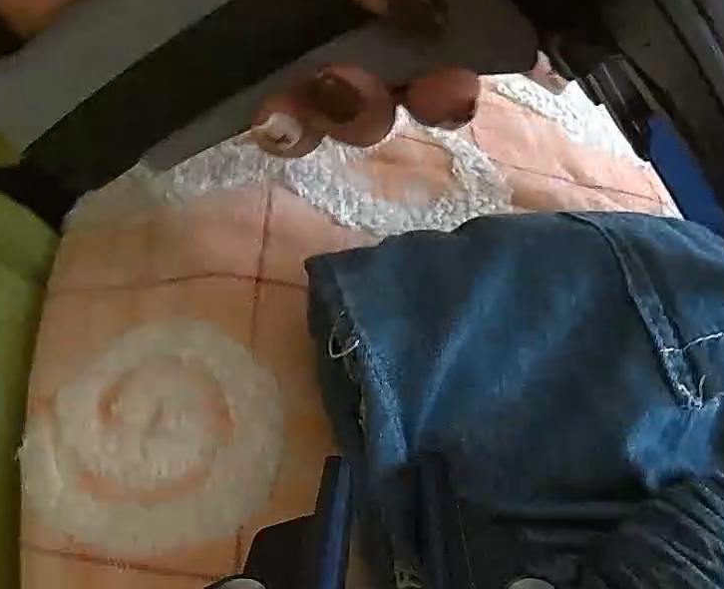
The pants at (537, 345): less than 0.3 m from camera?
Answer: Yes
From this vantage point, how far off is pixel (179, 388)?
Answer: 0.149 m
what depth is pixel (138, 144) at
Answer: 0.121 m
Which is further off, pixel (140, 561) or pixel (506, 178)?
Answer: Pixel (506, 178)
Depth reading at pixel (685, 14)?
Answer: 0.069 m
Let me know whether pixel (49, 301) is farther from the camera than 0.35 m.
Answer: No
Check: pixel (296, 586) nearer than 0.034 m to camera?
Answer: No
